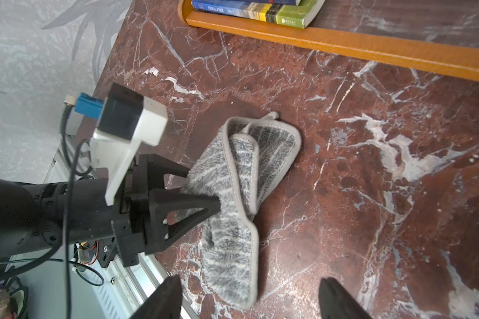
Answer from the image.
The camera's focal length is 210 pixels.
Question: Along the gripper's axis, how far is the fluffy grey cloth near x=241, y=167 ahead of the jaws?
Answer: Around 12.7 centimetres to go.

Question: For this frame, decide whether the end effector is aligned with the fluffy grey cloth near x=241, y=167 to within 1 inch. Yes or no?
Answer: Yes

